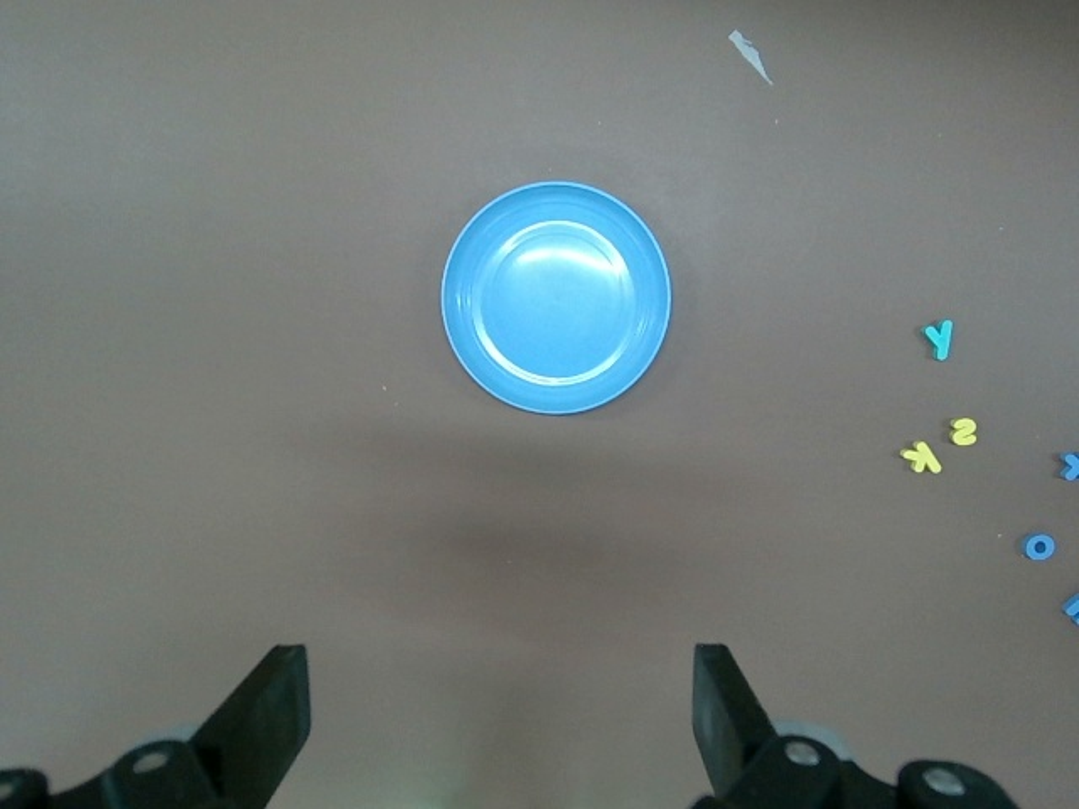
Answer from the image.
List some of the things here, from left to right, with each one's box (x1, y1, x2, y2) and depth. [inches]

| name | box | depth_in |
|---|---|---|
| blue plate | [442, 182, 671, 415] | 22.6 |
| yellow letter | [900, 442, 942, 474] | 23.2 |
| blue letter | [924, 320, 954, 361] | 22.3 |
| yellow letter | [951, 418, 978, 447] | 23.0 |
| blue letter | [1023, 534, 1055, 561] | 23.6 |

